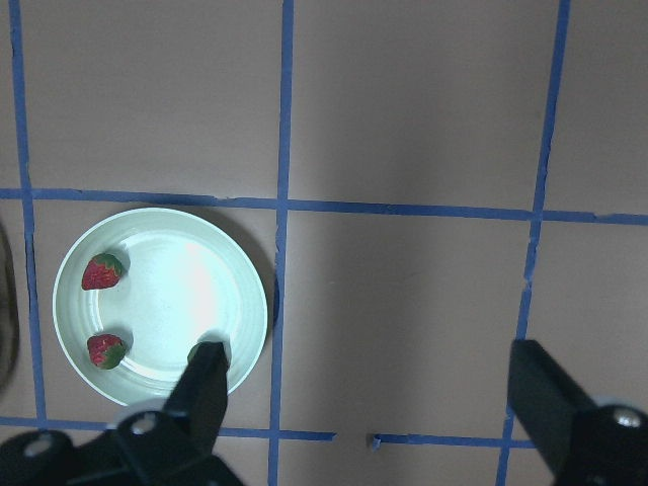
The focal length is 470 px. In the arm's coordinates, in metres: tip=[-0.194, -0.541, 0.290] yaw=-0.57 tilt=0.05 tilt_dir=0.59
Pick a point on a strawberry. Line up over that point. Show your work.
Strawberry: pixel (105, 350)
Where the gripper would land: (344, 234)
Gap right in the image ≈ -0.220 m
Gap up in the image ≈ -0.101 m
Image right, in the arm's axes = (cos(yaw), sin(yaw)) = (cos(-0.57), sin(-0.57)) = (0.842, -0.540)
Image up, in the arm's axes = (-sin(yaw), cos(yaw)) = (0.540, 0.842)
Move = gap right × image right + gap up × image up = -0.220 × (0.842, -0.540) + (-0.101) × (0.540, 0.842) = (-0.240, 0.034) m
Target = tip + move = (-0.194, -0.541) + (-0.240, 0.034) = (-0.434, -0.507) m
Distance to move = √((-0.240)² + 0.034²) = 0.242 m
Lined up before the move (within 0.02 m)? 0.242 ≥ 0.02, so no
